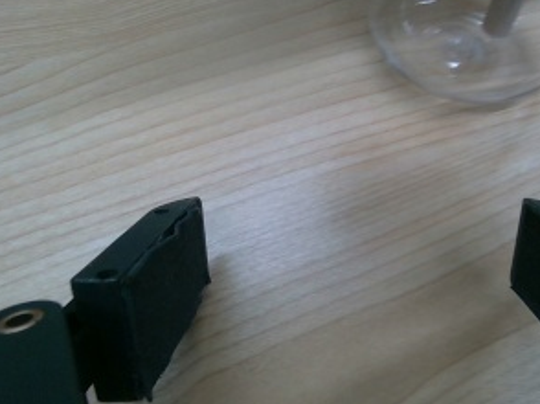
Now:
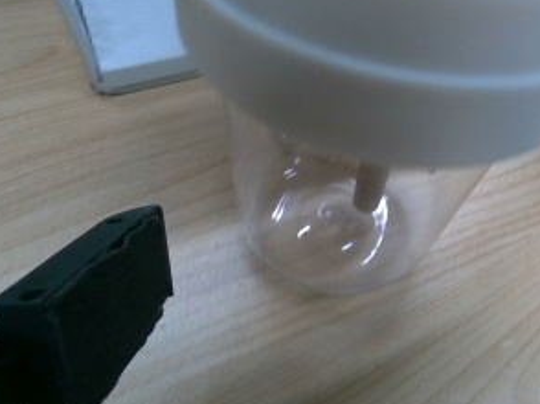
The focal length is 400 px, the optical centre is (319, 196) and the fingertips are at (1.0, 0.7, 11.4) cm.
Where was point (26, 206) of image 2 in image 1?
[154, 29]
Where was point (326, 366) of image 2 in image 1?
[463, 171]
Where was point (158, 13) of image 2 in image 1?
out of view
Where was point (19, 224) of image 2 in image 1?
[149, 44]
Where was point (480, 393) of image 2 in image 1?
out of view
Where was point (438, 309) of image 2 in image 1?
out of view
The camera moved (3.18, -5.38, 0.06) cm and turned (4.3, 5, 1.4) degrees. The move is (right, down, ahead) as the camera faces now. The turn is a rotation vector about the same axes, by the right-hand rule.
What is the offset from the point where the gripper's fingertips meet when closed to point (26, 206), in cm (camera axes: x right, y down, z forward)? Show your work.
Same point in image 1: (154, 29)
Lens distortion: small
Corrected for the turn = (154, 29) rotated by (-4.3, -5, -1.4) degrees = (113, 62)
Shift in y = 62 - 206 = -144 px
Pixels from centre = 62 - 196 = -134 px
Depth = (focal length · move down - pixels from centre · move ahead) / shift = (400 · (-5.38) - (-134) · 0.06) / (-144) = (-2152 - (-8.04)) / (-144) = -2143.96 / (-144) = 14.9 cm
Right of the camera = (x - centre x) · depth / focal length = (26 - 319) · 14.9 / 400 = -10.9 cm
Down from the camera = (y - centre y) · depth / focal length = (206 - 196) · 14.9 / 400 = 0.4 cm
From the fingertips = (right, down, depth) - fingertips = (-10.9, 0.4, 14.9) - (1.0, 0.7, 11.4) = (-11.9, -0.3, 3.5) cm
Would closing now pinch that exact spot? no
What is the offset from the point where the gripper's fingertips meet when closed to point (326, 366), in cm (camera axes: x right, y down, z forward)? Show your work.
Same point in image 1: (463, 171)
Lens distortion: small
Corrected for the turn = (463, 171) rotated by (-4.3, -5, -1.4) degrees = (424, 198)
Shift in y = 198 - 366 = -168 px
Pixels from centre = 198 - 196 = 2 px
Depth = (focal length · move down - pixels from centre · move ahead) / shift = (400 · (-5.38) - 2 · 0.06) / (-168) = (-2152 - 0.12) / (-168) = -2152.12 / (-168) = 12.8 cm
Right of the camera = (x - centre x) · depth / focal length = (326 - 319) · 12.8 / 400 = 0.2 cm
Down from the camera = (y - centre y) · depth / focal length = (366 - 196) · 12.8 / 400 = 5.4 cm
From the fingertips = (right, down, depth) - fingertips = (0.2, 5.4, 12.8) - (1.0, 0.7, 11.4) = (-0.8, 4.7, 1.4) cm
Would closing now pinch that exact spot? no
